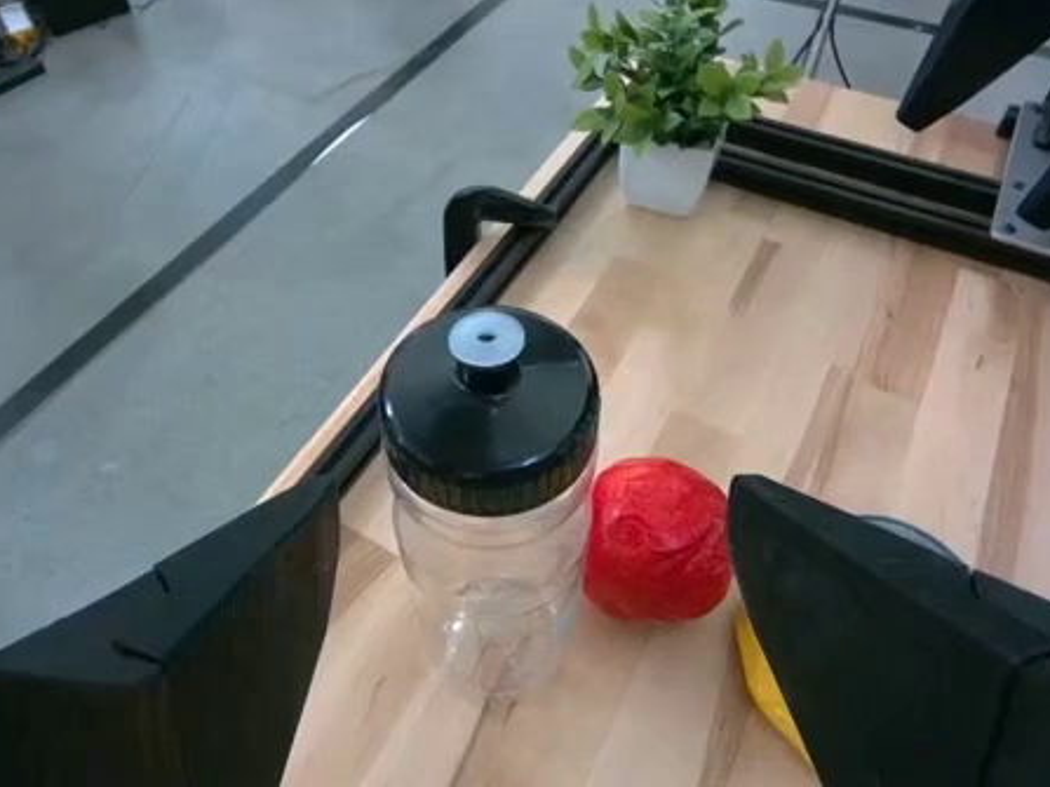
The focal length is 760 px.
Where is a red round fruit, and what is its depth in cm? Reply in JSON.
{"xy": [658, 574], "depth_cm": 33.8}
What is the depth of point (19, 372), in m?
1.67
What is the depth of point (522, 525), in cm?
22.9
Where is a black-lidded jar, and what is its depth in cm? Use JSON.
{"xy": [492, 379], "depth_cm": 21.2}
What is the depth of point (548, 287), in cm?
54.3
